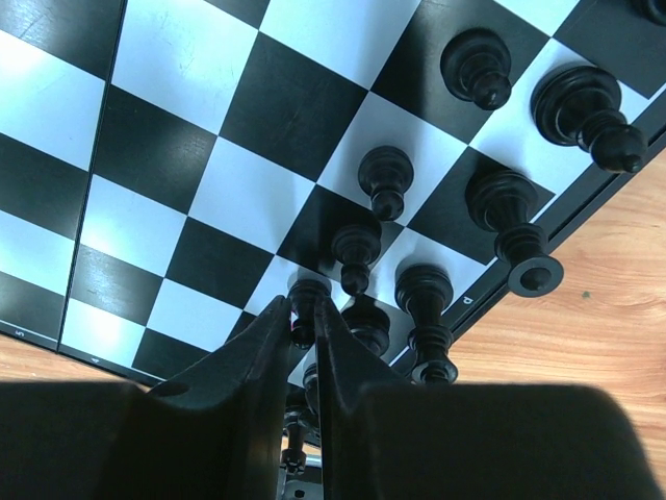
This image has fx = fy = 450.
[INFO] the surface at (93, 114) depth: 12.6 cm
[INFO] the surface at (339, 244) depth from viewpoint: 14.1 cm
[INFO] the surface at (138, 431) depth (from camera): 3.9 cm
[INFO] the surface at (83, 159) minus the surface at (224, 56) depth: 2.1 cm
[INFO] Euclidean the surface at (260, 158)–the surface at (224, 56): 2.9 cm
